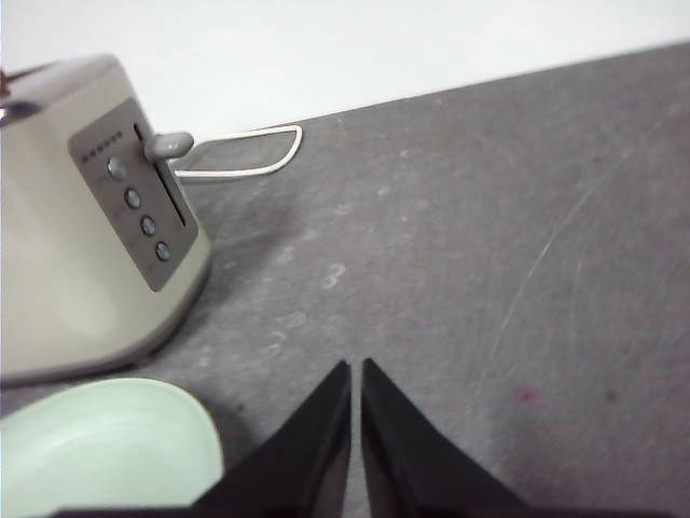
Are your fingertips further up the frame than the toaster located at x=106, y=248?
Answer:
no
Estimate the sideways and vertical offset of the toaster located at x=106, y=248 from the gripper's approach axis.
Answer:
left 0.150 m and down 0.030 m
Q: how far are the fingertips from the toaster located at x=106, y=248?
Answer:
0.231 m
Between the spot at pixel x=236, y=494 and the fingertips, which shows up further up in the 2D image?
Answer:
the fingertips
